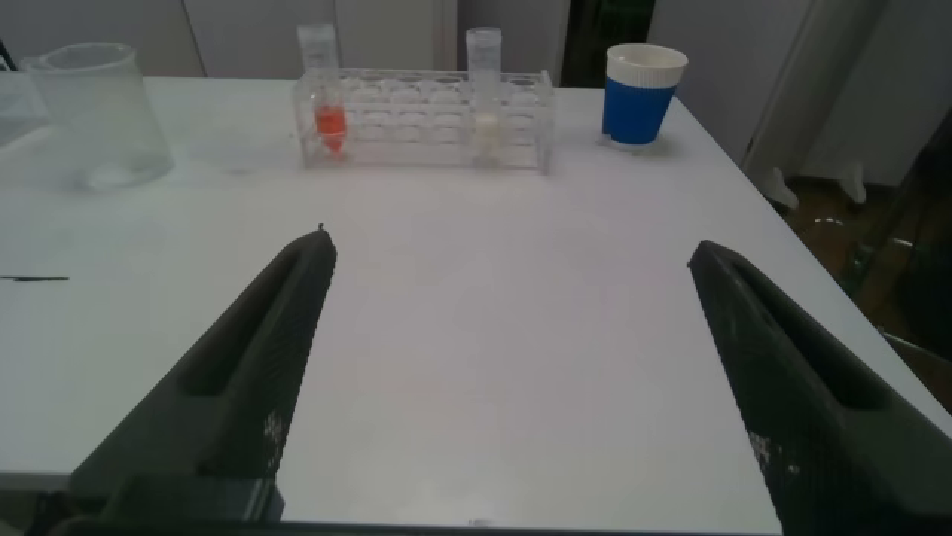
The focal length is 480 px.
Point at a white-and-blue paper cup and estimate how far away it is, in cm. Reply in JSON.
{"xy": [646, 66], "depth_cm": 44.6}
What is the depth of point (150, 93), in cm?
61.0
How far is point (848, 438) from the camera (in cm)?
6.9
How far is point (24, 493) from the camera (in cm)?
23.5
